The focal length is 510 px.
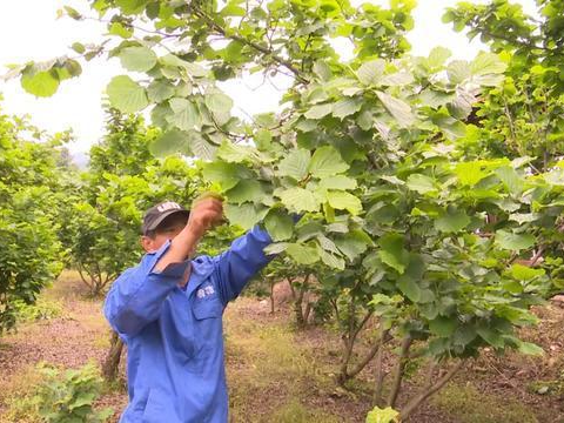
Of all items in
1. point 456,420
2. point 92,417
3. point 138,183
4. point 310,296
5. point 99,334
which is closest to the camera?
point 92,417

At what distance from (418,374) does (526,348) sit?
5640 millimetres

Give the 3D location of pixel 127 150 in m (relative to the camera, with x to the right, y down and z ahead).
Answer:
(-2.85, -1.12, 9.28)

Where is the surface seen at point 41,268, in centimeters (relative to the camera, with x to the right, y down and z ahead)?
(-374, 89, 778)

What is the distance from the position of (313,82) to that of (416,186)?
611mm

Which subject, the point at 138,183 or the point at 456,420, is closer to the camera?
the point at 138,183

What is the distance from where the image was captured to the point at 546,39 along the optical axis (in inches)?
149

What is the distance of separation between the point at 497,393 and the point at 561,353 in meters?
1.86

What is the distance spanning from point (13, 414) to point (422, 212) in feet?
17.9

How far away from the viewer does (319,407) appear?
635 centimetres

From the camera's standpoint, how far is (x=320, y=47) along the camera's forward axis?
2.84 meters

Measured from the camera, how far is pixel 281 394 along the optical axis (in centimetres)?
673

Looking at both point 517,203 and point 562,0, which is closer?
point 517,203

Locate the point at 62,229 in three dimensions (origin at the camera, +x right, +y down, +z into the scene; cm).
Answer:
(-582, 48, 1329)

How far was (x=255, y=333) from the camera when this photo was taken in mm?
10299

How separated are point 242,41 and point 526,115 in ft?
13.6

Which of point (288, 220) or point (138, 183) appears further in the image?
point (138, 183)

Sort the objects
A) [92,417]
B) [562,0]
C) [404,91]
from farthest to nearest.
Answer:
[92,417] → [562,0] → [404,91]

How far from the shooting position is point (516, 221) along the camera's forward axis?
197cm

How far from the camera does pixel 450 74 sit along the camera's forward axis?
1.76m

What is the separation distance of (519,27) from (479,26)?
0.91 feet

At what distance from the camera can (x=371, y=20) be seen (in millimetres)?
3012

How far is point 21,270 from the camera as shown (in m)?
7.52
